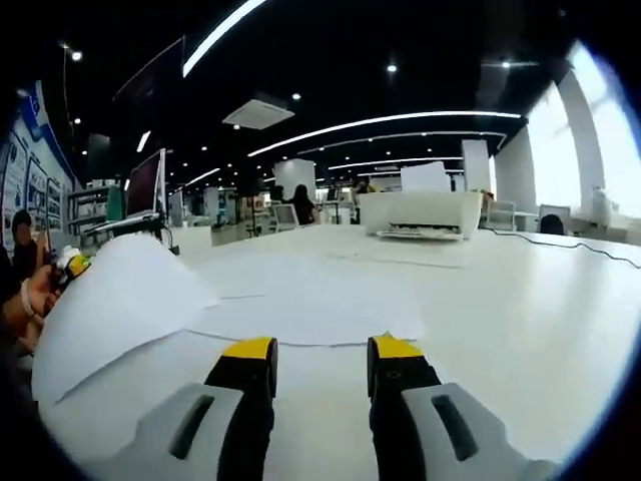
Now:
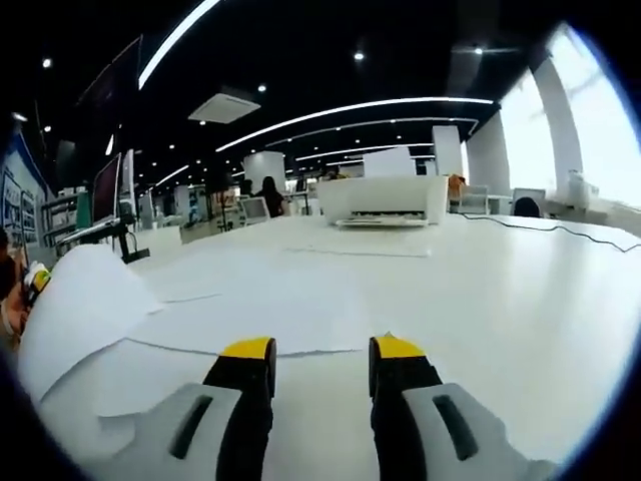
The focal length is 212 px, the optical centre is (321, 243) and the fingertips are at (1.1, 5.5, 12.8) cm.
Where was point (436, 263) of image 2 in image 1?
[465, 275]
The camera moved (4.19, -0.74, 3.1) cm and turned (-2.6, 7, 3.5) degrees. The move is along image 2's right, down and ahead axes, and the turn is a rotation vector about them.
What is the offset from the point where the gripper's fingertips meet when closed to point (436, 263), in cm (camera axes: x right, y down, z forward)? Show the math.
Match in image 1: (465, 275)
Lens distortion: too large to triangulate
Estimated depth ≈ 28.6 cm
Right of the camera ≈ 17.4 cm
Down from the camera ≈ 2.9 cm
Offset = (right, down, depth) - fingertips = (17.4, 2.9, 28.6) - (1.1, 5.5, 12.8) = (16.3, -2.6, 15.8) cm
Between the fingers? no
